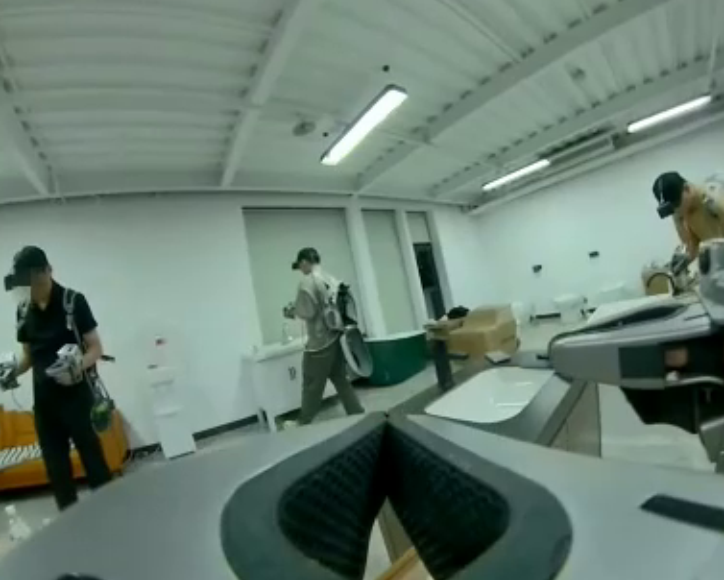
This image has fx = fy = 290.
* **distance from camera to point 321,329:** 2.3 meters.
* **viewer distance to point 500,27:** 1.5 meters.
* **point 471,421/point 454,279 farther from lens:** Point 454,279.
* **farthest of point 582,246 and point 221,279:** Point 582,246.
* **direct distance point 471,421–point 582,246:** 4.9 meters.
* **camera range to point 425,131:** 2.8 meters.
